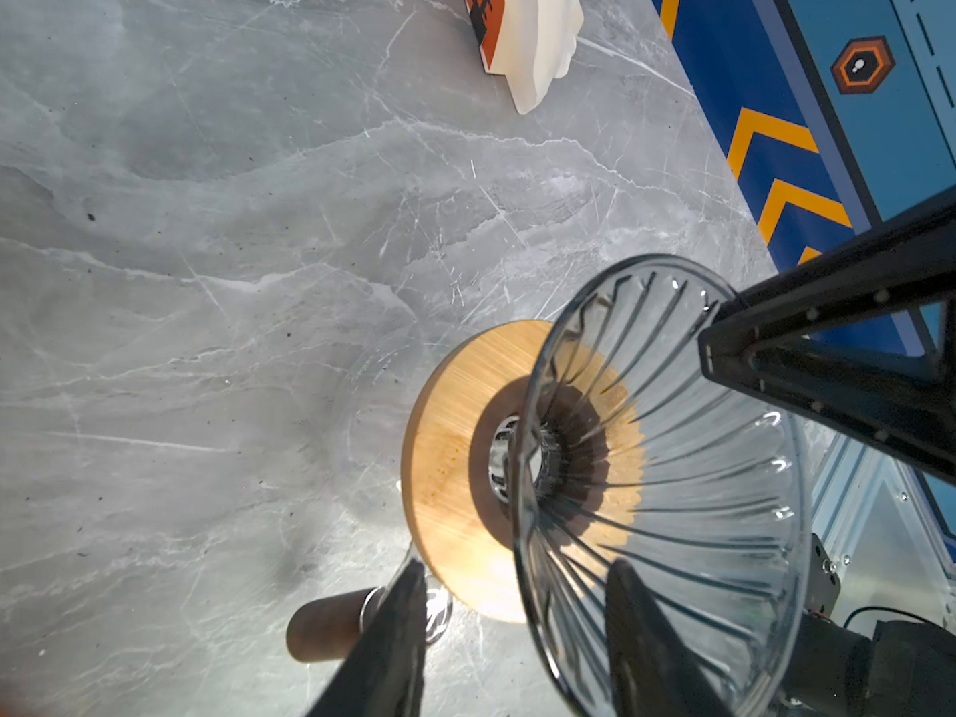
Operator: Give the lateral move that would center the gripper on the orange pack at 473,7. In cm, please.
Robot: About 2.7 centimetres to the left, I think.
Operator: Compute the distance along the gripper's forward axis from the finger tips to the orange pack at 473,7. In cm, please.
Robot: That'd be 31.8 centimetres.
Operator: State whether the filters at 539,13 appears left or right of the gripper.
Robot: It's right for the filters at 539,13.
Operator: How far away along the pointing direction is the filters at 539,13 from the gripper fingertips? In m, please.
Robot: 0.262 metres more.
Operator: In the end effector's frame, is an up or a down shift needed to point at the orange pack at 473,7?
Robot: Move the gripper up.
